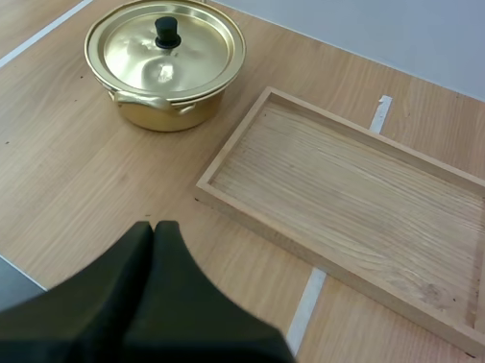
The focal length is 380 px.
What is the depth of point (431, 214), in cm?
35.6
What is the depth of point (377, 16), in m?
0.46
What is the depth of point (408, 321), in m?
0.30
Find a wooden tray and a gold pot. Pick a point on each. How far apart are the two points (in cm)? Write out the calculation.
Wooden tray: at (399, 224), depth: about 34.9 cm
Gold pot: at (166, 55), depth: about 38.2 cm
Gap across the image: about 27.6 cm
Depth gap = 38.2 - 34.9 = 3.3 cm
Total distance = sqrt(gap across the image^2 + depth gap^2) = sqrt(27.6^2 + 3.3^2) = 27.8 cm
